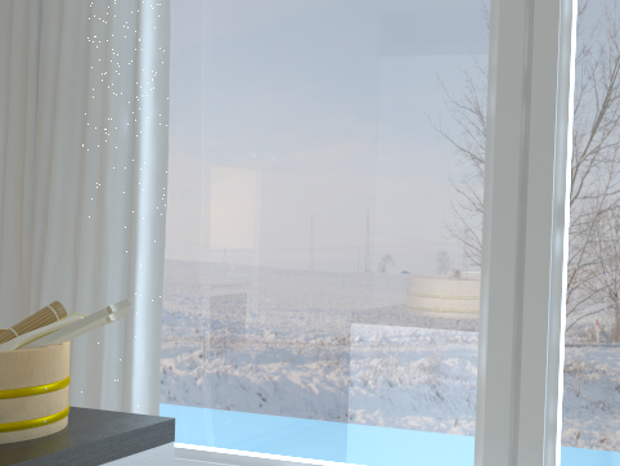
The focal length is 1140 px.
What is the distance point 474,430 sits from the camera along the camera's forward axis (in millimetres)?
2899

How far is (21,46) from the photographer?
329 cm

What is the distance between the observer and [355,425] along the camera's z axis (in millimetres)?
3034

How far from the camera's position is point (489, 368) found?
2.85 metres

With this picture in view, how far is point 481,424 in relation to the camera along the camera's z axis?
287 cm

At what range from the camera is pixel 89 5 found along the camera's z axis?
319 cm

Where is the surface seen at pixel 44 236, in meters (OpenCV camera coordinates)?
(-0.74, 0.01, 3.21)

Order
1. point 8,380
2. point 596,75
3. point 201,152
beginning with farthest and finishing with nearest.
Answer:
point 201,152
point 596,75
point 8,380

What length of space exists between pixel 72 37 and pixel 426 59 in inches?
39.1

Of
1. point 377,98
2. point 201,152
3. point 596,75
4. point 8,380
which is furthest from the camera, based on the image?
point 201,152

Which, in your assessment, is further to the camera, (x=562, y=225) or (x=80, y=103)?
(x=80, y=103)

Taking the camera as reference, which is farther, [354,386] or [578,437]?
[354,386]

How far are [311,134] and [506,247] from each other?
629 mm

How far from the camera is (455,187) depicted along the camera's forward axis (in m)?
2.92

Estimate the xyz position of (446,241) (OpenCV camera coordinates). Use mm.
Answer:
(355, 22, 2930)

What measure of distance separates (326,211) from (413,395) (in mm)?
544

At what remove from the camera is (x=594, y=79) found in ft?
9.09

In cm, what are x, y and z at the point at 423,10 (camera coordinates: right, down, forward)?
(30, -58, 296)

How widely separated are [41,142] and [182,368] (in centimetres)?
75

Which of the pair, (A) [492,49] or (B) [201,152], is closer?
(A) [492,49]

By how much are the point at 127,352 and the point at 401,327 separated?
29.4 inches

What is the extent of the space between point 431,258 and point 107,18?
1105 millimetres

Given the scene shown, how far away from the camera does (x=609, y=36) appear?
9.05ft
